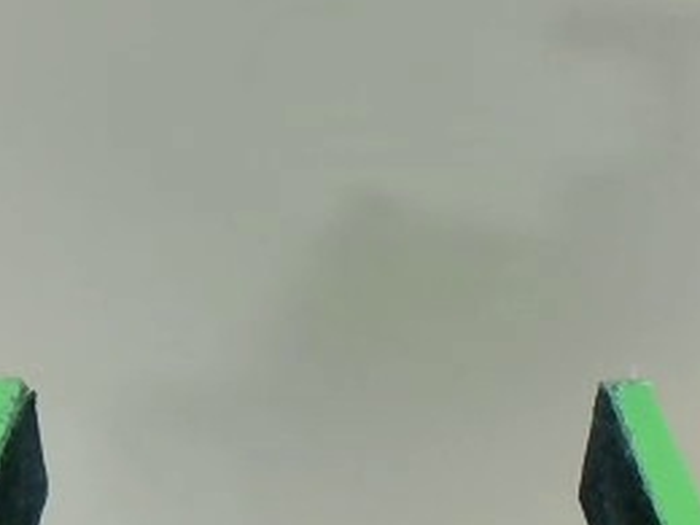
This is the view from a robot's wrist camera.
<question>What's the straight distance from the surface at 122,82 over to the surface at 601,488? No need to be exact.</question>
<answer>Around 220 mm.</answer>
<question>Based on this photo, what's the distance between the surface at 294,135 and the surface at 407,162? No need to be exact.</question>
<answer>It comes to 39 mm.</answer>
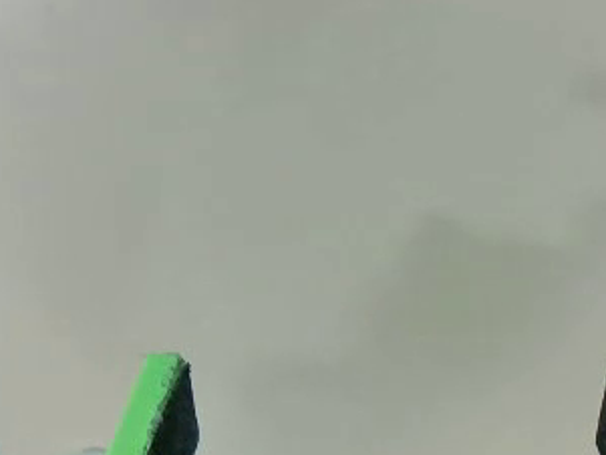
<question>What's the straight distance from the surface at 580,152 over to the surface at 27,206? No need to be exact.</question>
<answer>Around 253 mm.</answer>
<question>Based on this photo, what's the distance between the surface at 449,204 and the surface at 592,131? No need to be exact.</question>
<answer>It comes to 74 mm.</answer>
